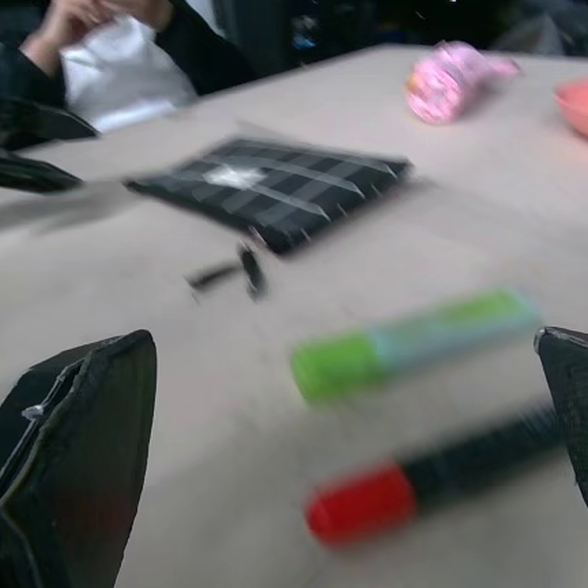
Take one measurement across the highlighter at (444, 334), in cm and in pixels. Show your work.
Real size ~ 11.2 cm
Opposite edges: (294, 377), (534, 310)
Size in the image = sqrt((534 - 294)**2 + (377 - 310)**2) = 249 px
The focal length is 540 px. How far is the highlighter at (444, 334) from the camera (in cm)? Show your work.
Depth = focal length * real size / size in the image = 540 * 11.2 / 249 = 24.3 cm
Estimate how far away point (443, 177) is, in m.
0.40
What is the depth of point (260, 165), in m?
0.43
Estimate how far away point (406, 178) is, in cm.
40.9
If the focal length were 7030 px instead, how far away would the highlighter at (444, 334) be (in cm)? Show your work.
Depth = focal length * real size / size in the image = 7030 * 11.2 / 249 = 316.2 cm
